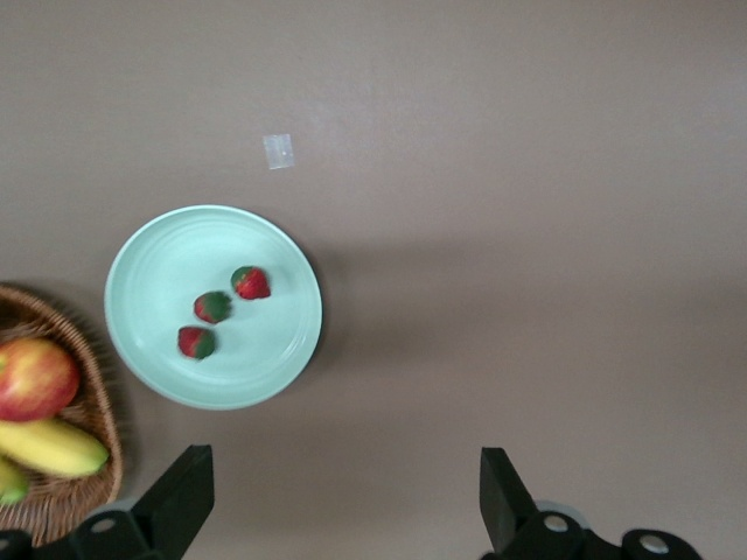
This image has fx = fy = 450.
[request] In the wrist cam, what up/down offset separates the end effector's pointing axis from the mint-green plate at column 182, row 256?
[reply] From the hand camera's perspective, the mint-green plate is offset from the gripper centerline by 2.6 in up.
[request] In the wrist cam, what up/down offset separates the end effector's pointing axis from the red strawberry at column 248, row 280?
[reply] From the hand camera's perspective, the red strawberry at column 248, row 280 is offset from the gripper centerline by 1.7 in up.
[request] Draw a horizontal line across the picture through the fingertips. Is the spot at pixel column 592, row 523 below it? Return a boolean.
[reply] True.
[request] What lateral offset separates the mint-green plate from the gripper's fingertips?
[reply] Laterally, the mint-green plate lies away from the gripper tips by 6.9 in left.
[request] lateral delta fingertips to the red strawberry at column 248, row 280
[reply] The TCP must translate sideways to align with the red strawberry at column 248, row 280, by 4.3 in left.
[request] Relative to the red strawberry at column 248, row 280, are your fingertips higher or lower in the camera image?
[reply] The fingertips are lower in the camera image.
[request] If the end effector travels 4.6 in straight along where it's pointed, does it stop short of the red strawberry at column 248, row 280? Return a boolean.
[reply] true
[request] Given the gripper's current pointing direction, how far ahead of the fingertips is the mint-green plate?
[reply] Projected onto the approach axis, the distance from the fingertips to the mint-green plate comes to 10.6 in.
